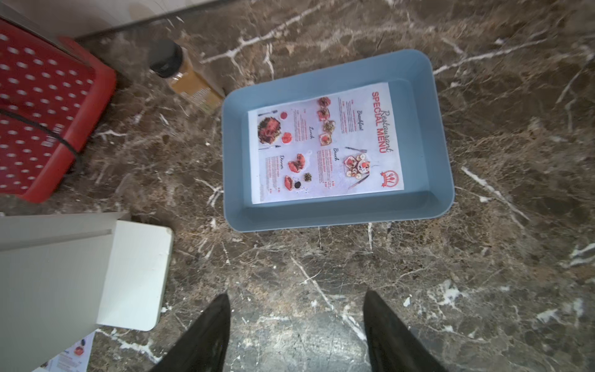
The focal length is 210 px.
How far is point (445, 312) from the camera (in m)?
0.241
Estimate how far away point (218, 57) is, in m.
0.360
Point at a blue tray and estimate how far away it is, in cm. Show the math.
Location: (403, 68)
Edge pixels: (223, 148), (443, 132)
Size in the image = √((443 - 223)² + (148 - 132)²) = 221 px
Real size ≈ 27.3 cm
Distance = focal length × real size / size in the image = 210 × 27.3 / 221 = 25.9 cm
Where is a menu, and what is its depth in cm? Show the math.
Location: (325, 148)
Edge pixels: (250, 150), (396, 135)
Size in the image = √((396 - 250)² + (150 - 135)²) = 147 px
Real size ≈ 20.8 cm
Distance = focal length × real size / size in the image = 210 × 20.8 / 147 = 29.7 cm
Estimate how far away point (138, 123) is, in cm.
38.2
